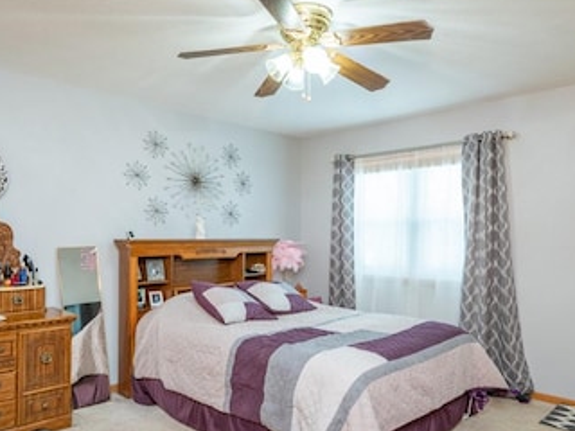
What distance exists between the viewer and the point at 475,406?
11.7 ft

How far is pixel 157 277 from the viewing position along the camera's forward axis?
418 cm

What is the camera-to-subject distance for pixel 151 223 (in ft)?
14.1

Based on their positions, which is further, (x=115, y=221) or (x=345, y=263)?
(x=345, y=263)

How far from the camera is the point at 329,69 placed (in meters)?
2.42

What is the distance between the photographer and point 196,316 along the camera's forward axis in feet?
11.7

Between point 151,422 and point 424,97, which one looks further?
point 424,97

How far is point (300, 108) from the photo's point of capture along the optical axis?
177 inches

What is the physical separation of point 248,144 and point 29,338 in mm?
3018

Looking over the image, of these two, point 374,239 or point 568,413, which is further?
point 374,239

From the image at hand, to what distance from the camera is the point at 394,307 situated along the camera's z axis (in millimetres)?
4893

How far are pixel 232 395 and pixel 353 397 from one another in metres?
0.86

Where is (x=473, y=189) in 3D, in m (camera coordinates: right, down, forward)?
(1.59, -0.21, 4.32)

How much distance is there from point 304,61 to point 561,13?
1422mm

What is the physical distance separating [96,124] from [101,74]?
54 cm

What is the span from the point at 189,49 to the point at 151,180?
5.17 ft

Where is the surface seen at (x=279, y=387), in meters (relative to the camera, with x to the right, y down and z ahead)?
(-0.06, 0.97, 2.65)

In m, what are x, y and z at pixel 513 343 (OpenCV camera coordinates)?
(1.84, 1.07, 4.06)

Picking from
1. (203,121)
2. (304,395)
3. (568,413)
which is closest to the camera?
(304,395)

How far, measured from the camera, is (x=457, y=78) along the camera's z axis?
145 inches

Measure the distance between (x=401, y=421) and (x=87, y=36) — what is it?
2860 millimetres

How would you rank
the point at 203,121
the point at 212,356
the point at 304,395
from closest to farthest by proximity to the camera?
the point at 304,395 < the point at 212,356 < the point at 203,121

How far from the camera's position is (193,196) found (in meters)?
4.65
